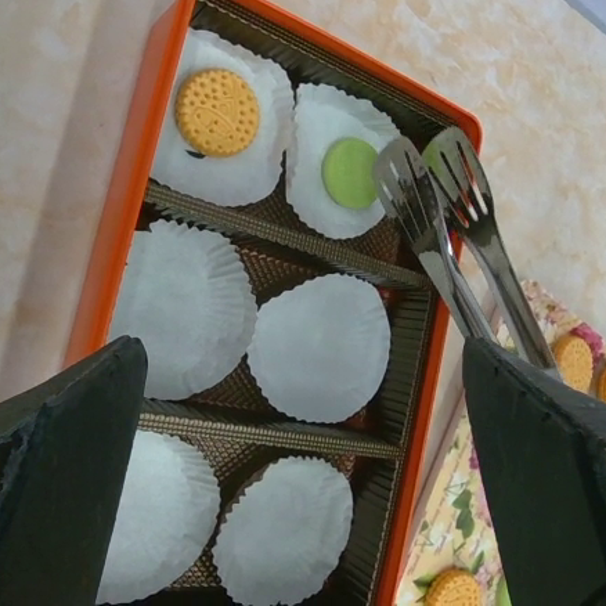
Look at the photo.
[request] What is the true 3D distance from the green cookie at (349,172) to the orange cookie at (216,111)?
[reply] Just about 9.6 centimeters.
